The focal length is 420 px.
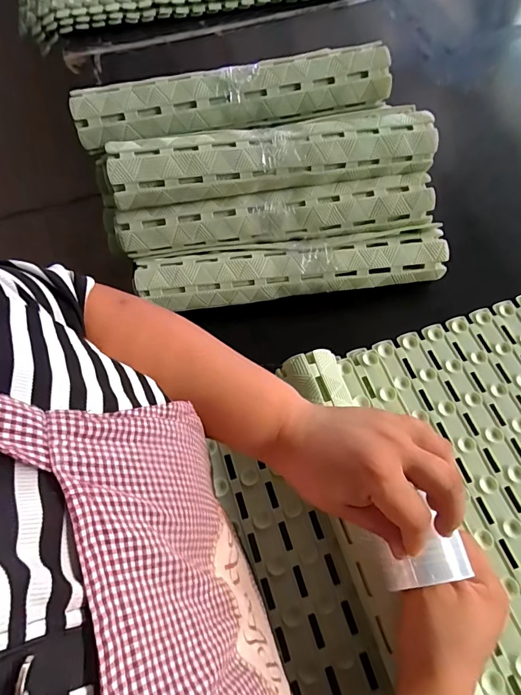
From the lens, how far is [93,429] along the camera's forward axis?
0.699 ft

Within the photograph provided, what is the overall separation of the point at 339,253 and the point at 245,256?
120 mm

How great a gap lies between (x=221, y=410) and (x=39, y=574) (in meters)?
0.174

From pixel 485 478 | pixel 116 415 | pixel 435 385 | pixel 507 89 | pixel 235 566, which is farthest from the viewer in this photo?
pixel 507 89

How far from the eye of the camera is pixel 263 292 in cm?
54.4

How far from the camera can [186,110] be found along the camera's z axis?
514mm

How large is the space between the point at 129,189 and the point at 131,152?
0.041 meters

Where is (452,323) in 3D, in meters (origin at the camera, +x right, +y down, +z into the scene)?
(0.252, -0.031, 0.548)

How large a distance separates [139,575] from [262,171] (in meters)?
0.435

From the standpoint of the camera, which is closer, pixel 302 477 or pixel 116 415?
pixel 116 415

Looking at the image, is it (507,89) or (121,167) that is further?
(507,89)

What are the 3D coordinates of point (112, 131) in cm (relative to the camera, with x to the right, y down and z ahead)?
(-18.2, -26.6, 51.3)

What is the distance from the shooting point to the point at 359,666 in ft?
1.286

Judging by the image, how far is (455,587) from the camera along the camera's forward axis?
30.3cm

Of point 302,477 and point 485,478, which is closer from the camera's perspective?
point 302,477

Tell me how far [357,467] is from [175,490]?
11.5 cm

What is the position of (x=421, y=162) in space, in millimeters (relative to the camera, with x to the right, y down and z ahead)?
(204, -235, 531)

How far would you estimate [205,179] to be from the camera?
0.487 metres

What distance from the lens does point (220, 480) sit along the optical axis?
46.9 centimetres

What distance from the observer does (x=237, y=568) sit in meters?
0.300

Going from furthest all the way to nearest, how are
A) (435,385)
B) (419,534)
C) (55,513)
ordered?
(435,385), (419,534), (55,513)

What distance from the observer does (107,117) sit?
503 mm

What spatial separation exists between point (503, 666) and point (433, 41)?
40.82 inches
